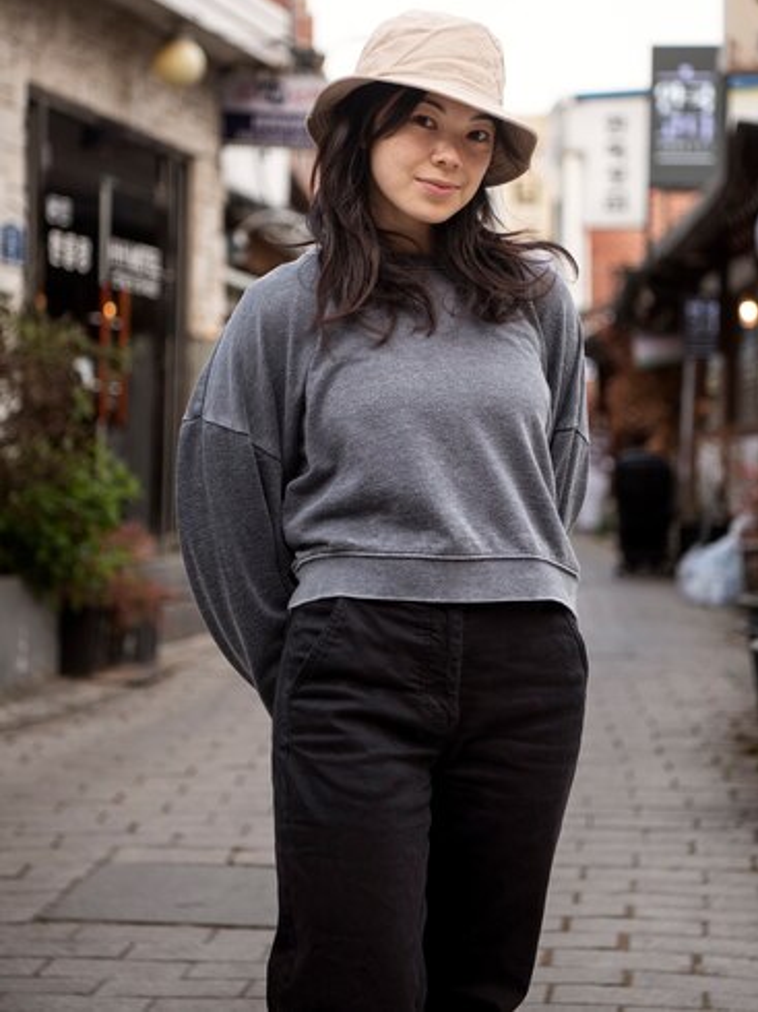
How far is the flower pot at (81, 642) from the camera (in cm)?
966.4
